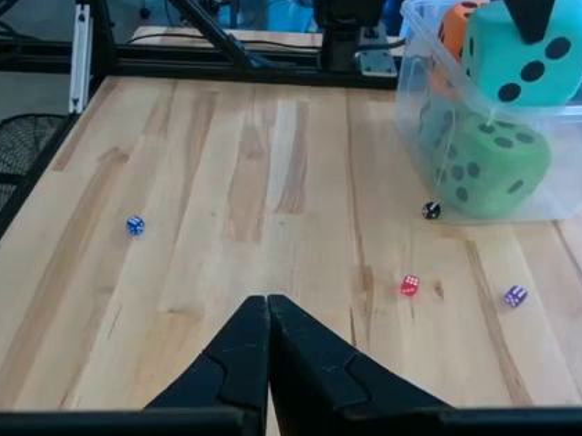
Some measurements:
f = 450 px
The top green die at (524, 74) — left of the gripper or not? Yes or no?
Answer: No.
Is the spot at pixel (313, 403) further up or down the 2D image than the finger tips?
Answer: Down.
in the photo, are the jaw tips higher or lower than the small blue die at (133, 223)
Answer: Lower.
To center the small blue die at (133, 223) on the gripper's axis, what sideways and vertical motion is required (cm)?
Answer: 11.4 centimetres left; 9.3 centimetres down.
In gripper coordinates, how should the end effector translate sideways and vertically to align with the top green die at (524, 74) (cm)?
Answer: 23.2 centimetres right; 5.6 centimetres up.
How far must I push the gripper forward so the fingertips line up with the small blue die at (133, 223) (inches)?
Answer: 14.0 inches.
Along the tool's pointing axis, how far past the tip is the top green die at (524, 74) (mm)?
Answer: 300 millimetres.
